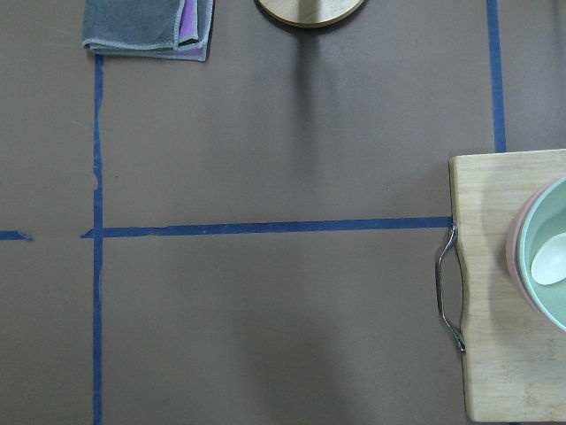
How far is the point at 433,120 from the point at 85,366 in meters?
0.427

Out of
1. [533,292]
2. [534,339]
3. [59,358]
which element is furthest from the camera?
[59,358]

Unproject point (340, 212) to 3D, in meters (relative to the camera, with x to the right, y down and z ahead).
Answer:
(0.056, 0.002, 0.400)

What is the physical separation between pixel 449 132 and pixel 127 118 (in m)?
0.325

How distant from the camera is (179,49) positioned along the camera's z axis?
41.7 cm

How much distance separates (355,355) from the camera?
1.281 feet

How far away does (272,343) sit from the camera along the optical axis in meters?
0.399

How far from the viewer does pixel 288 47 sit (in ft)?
1.359

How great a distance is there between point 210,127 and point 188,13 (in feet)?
0.378

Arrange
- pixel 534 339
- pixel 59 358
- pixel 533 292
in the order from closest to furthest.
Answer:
pixel 533 292 < pixel 534 339 < pixel 59 358

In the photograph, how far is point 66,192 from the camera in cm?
43.0

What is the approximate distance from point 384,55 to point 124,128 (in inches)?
10.85

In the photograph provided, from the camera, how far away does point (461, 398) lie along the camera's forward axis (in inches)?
14.88

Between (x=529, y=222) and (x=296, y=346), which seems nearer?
(x=529, y=222)

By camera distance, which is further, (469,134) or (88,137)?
(88,137)

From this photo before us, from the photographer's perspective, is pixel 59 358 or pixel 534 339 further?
pixel 59 358

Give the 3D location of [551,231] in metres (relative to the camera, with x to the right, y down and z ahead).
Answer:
(0.222, 0.017, 0.339)

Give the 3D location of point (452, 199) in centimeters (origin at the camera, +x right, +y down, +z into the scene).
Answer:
(15.8, -1.1, 38.4)

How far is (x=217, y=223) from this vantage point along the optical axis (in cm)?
41.2

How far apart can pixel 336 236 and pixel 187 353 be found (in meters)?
0.189

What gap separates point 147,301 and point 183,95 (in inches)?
8.44

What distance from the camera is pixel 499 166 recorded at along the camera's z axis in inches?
14.65

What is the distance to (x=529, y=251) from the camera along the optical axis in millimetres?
333
